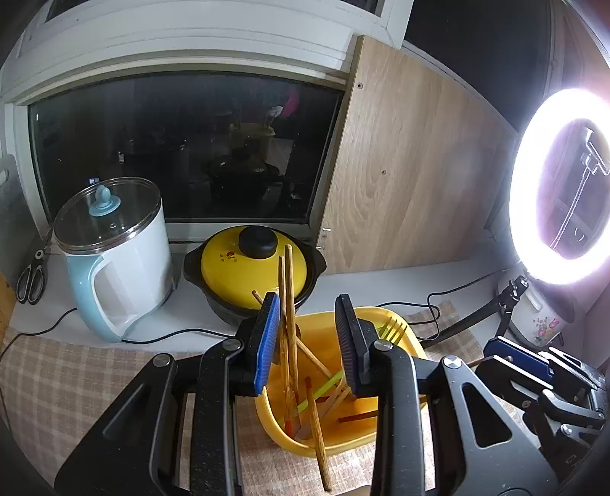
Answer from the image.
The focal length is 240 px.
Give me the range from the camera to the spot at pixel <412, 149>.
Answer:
roughly 348 mm
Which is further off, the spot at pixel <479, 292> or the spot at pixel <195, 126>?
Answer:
the spot at pixel <479, 292>
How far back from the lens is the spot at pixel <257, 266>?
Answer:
roughly 277 mm
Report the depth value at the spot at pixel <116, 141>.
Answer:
roughly 279 mm
